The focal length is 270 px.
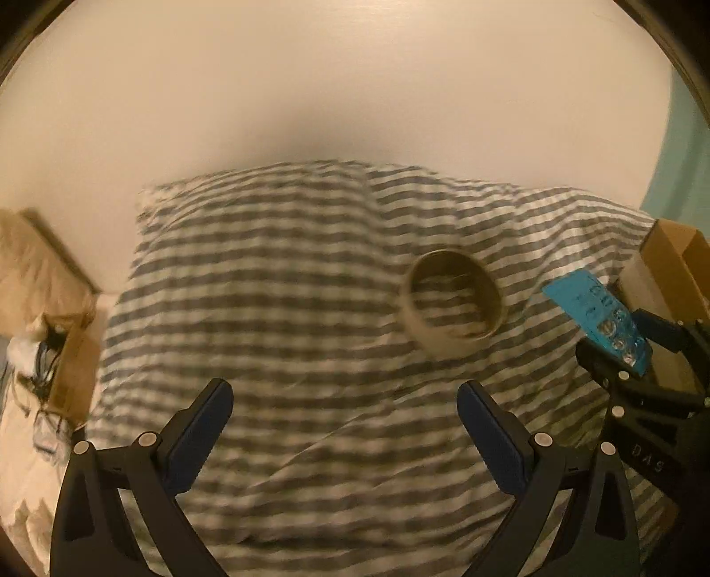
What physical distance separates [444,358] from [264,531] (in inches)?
6.59

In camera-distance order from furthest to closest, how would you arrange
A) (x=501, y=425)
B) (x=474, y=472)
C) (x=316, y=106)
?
(x=316, y=106) → (x=474, y=472) → (x=501, y=425)

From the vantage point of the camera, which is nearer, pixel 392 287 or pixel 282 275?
pixel 282 275

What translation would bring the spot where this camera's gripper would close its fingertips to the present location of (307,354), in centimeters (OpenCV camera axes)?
(-2.4, 0.0, 5.2)

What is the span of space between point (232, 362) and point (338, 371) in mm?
73

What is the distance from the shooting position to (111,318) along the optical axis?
0.18 m

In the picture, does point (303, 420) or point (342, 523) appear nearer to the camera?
point (342, 523)

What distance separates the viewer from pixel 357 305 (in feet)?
0.65

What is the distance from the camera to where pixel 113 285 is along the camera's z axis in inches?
16.39

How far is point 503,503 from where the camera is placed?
4.39 inches

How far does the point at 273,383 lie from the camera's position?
0.570 feet

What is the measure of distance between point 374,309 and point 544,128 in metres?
0.33

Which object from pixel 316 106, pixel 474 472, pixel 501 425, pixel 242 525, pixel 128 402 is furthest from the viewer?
pixel 316 106

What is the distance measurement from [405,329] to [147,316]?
8.03 inches

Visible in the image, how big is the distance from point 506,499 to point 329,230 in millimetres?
228

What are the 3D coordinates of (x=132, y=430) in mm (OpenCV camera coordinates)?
(-155, 93, 140)

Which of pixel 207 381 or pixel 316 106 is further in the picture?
pixel 316 106

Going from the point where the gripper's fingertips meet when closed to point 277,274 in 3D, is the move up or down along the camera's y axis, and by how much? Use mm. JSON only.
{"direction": "up", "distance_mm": 55}

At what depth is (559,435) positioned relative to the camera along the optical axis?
5.38 inches

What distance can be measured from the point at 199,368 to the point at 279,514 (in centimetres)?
11.2

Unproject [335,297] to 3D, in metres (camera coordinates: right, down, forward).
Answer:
(-0.006, -0.004, 0.194)

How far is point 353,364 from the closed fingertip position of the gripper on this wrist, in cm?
5.4

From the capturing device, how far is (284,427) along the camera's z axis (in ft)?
0.54

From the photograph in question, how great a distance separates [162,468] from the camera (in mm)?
51

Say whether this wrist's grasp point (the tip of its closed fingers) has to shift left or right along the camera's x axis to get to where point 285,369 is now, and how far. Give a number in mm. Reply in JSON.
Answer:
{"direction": "left", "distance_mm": 39}

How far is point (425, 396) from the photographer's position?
0.17m

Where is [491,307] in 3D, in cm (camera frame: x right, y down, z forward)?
(11.3, 0.3, 19.0)
